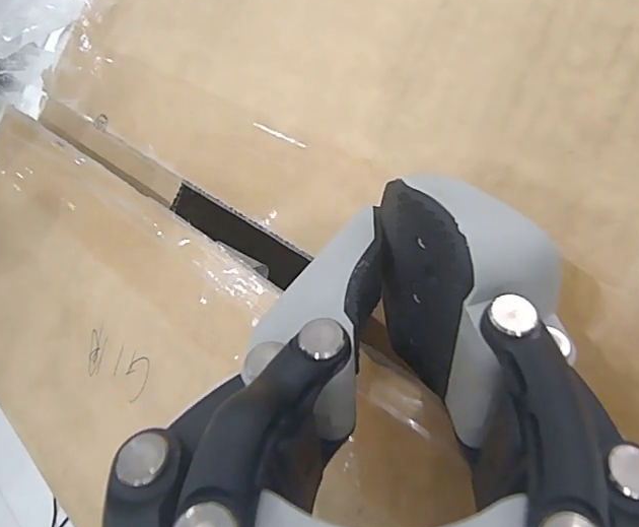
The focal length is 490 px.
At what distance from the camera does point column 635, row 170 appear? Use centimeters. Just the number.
9.2

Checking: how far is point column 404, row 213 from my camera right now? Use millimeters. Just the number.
101

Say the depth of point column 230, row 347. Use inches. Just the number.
6.0

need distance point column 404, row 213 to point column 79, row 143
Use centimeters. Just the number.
17.8

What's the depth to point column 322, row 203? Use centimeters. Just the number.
14.3

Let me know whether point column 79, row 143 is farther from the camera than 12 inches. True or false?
false

